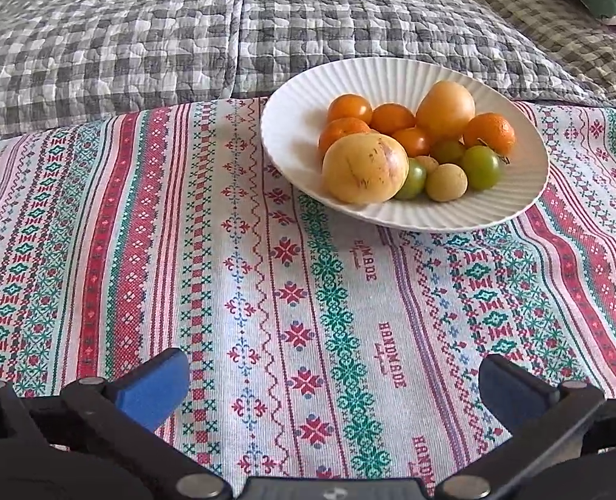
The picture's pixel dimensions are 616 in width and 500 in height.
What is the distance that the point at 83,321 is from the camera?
245 millimetres

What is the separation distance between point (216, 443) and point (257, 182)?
0.186 metres

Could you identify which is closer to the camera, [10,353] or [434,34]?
[10,353]

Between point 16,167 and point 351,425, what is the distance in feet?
1.124

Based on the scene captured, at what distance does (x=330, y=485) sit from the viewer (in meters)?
0.062

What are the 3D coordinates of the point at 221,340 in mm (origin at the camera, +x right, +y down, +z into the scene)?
(-46, 48, 234)

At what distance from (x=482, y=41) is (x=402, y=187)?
235 mm

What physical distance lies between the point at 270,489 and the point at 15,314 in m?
0.258

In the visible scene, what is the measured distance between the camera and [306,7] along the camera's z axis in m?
0.414

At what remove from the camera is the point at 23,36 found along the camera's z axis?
38.5cm

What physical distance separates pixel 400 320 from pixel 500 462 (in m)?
0.190

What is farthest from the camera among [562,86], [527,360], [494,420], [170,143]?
[562,86]

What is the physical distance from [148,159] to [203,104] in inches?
2.94

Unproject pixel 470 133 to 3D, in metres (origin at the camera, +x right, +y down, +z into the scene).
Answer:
(0.114, -0.083, 0.300)

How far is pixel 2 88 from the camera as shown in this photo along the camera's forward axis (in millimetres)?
356

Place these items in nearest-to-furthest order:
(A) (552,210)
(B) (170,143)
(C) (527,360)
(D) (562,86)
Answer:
(C) (527,360) < (A) (552,210) < (B) (170,143) < (D) (562,86)

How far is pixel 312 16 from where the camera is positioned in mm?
402

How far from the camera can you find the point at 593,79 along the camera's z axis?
39.5 cm

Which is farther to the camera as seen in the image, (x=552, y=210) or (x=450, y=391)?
(x=552, y=210)

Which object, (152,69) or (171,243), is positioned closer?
(171,243)

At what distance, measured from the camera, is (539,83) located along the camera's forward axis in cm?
37.8

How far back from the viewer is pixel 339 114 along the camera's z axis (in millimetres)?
322

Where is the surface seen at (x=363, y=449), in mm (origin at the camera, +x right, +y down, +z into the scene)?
(26, 97, 204)
